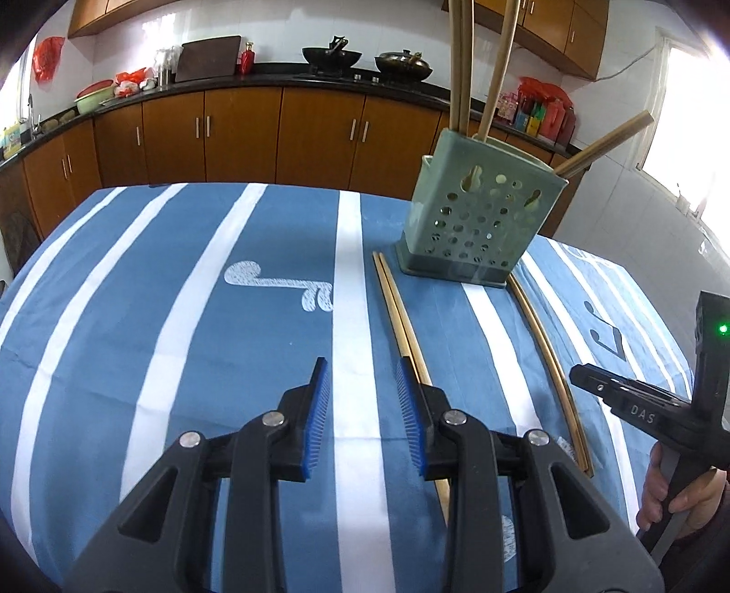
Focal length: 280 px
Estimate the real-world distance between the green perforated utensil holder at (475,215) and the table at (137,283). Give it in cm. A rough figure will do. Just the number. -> 31
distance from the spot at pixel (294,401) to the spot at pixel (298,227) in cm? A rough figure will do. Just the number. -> 24
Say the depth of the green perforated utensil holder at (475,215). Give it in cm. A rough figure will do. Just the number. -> 23
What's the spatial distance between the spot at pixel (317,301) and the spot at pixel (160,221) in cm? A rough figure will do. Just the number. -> 23
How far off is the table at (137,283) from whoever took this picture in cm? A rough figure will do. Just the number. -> 20
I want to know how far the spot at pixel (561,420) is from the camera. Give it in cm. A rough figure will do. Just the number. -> 18
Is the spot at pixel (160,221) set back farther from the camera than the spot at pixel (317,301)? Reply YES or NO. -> YES
